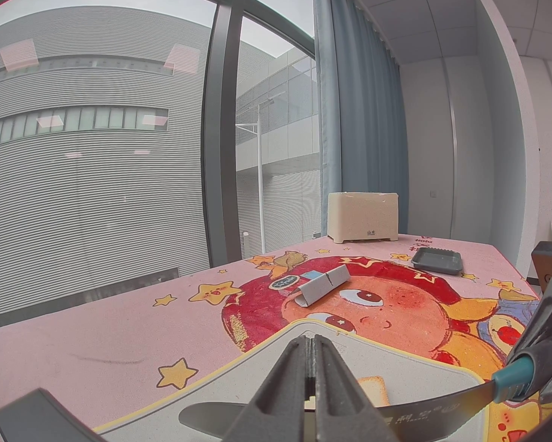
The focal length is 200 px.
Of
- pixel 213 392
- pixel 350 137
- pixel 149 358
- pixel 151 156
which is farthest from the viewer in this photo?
pixel 350 137

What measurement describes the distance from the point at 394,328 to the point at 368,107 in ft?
5.306

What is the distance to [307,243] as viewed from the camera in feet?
1.971

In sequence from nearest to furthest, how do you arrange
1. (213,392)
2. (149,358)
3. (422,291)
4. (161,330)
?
(213,392) → (149,358) → (161,330) → (422,291)

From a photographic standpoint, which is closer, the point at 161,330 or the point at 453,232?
the point at 161,330

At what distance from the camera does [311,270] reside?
37.3 centimetres

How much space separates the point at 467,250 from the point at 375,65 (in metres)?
1.908

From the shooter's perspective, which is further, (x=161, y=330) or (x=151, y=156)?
(x=151, y=156)

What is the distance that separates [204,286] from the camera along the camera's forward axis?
0.320 meters

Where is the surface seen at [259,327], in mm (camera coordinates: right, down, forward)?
(-21, 119, 203)

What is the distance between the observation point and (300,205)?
3.943 ft

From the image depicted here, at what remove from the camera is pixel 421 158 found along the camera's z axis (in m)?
2.101

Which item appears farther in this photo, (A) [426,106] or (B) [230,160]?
(A) [426,106]

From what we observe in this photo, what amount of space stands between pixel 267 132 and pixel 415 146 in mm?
2262

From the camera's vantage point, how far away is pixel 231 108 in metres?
0.703

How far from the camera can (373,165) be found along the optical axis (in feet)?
4.522

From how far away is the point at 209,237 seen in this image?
2.717 feet

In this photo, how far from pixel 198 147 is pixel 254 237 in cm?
48.4

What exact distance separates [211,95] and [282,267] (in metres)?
0.742

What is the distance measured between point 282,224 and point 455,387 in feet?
3.413

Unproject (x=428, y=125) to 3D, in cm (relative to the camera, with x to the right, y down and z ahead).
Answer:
(192.8, -131.2, 197.6)

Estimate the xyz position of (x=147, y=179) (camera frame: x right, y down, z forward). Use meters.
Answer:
(-0.480, -0.159, 0.671)

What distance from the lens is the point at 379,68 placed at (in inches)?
58.95
